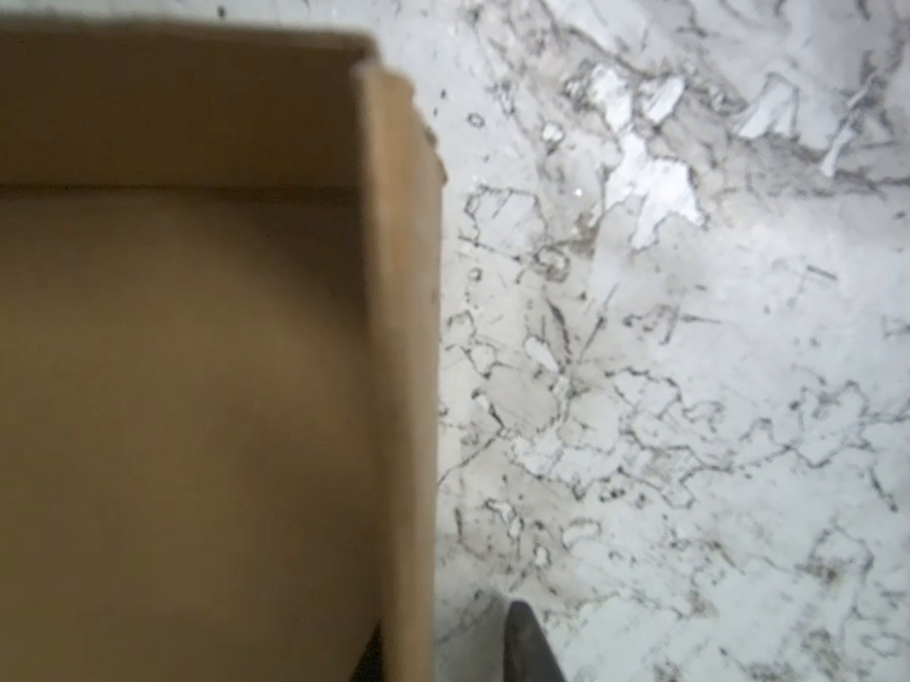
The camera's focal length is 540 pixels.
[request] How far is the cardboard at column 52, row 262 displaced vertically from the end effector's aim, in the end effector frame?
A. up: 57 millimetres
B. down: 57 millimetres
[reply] A. up: 57 millimetres
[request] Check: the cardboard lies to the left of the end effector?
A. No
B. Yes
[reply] B. Yes
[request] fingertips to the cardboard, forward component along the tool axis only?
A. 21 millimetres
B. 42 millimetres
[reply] A. 21 millimetres
